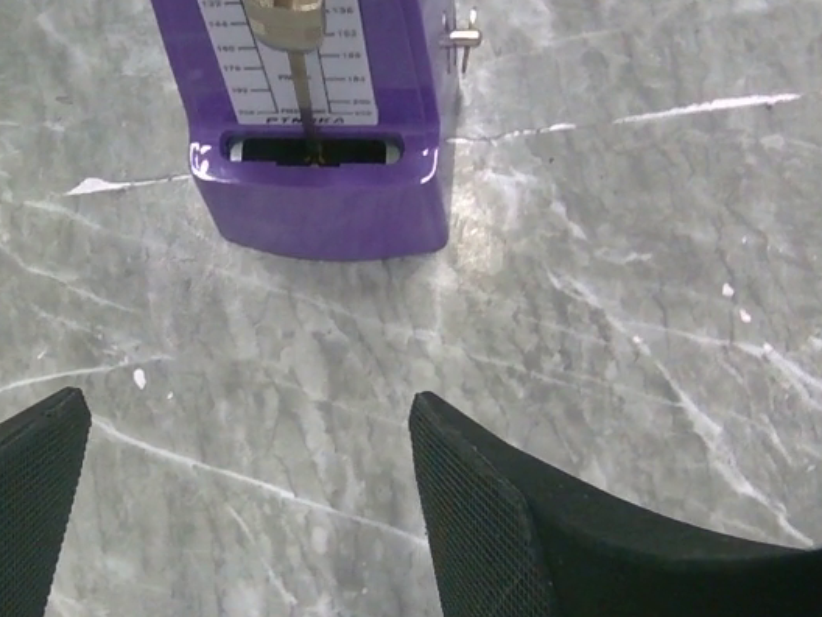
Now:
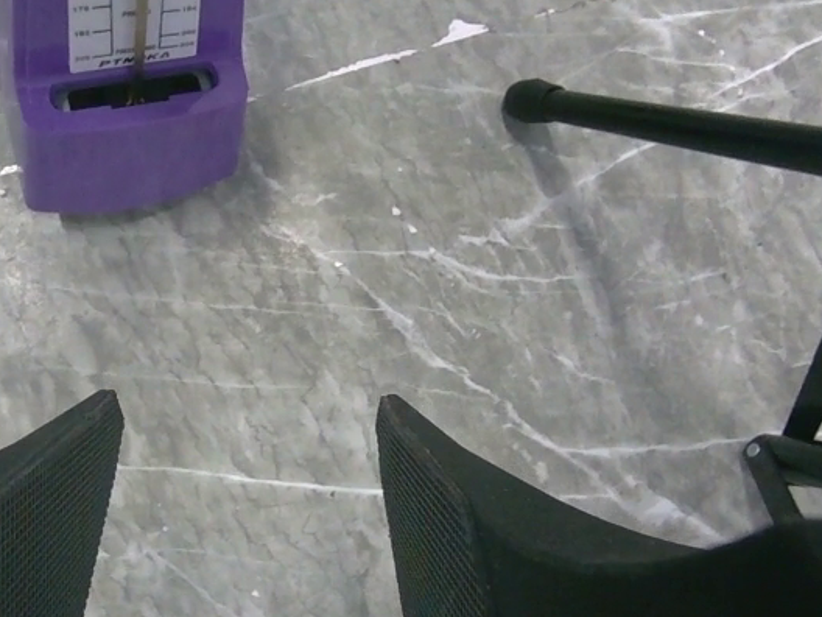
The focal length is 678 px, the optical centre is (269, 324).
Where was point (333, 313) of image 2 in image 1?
[619, 397]
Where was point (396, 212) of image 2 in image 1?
[727, 292]
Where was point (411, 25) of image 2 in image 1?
[800, 64]
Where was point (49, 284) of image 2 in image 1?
[295, 292]
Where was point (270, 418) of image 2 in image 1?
hidden
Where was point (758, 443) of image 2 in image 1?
out of view
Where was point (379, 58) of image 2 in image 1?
[744, 99]
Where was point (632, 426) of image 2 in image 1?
out of view
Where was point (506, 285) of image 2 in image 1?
out of view
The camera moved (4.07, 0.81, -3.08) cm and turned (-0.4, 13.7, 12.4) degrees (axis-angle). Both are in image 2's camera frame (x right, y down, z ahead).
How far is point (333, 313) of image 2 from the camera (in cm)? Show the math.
Same point in image 1: (619, 397)
Lens distortion: small
Corrected for the turn = (619, 397) rotated by (0.4, -13.7, -12.4) degrees = (440, 332)
Disparity in x = 440 − 333 = 107 px
Pixels from centre = 440 − 269 = 171 px
Depth = (focal length × move right − pixels from centre × move ahead) / disparity = (678 × 4.07 − 171 × (-3.08)) / 107 = (2759.46 − (-526.68)) / 107 = 3286.14 / 107 = 30.7 cm
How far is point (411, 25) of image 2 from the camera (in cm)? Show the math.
Same point in image 1: (800, 64)
Lens distortion: small
Corrected for the turn = (800, 64) rotated by (0.4, -13.7, -12.4) degrees = (522, 14)
Disparity in x = 522 − 411 = 111 px
Pixels from centre = 522 − 269 = 253 px
Depth = (focal length × move right − pixels from centre × move ahead) / disparity = (678 × 4.07 − 253 × (-3.08)) / 111 = (2759.46 − (-779.24)) / 111 = 3538.7 / 111 = 31.9 cm
